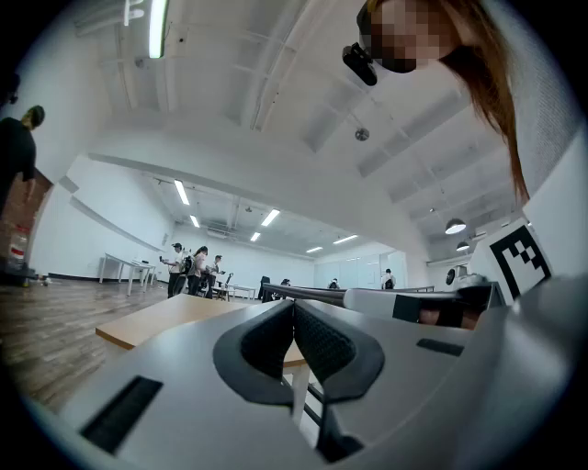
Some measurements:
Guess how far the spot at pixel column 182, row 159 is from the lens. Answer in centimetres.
About 160.5 centimetres

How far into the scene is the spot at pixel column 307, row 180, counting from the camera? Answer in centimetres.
About 259.8 centimetres

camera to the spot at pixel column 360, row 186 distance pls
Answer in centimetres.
About 347.5 centimetres

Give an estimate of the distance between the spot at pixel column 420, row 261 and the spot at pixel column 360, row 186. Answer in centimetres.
About 488.4 centimetres

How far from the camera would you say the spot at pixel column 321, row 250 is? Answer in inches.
About 260.8 inches

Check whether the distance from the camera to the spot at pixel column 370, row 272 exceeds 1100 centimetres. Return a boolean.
False

